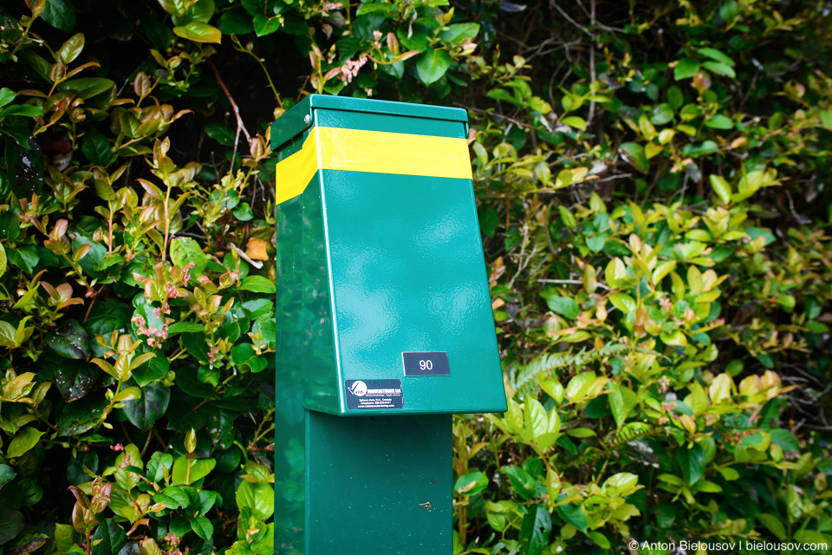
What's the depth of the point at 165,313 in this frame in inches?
33.8 inches
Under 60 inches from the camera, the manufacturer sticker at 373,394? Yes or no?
yes
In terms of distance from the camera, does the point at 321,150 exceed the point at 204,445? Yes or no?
no
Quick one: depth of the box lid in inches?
29.7 inches
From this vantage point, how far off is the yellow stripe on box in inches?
29.6 inches
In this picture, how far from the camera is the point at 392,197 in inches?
29.4 inches
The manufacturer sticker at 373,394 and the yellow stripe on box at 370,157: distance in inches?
9.3 inches
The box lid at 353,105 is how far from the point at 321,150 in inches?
2.4 inches
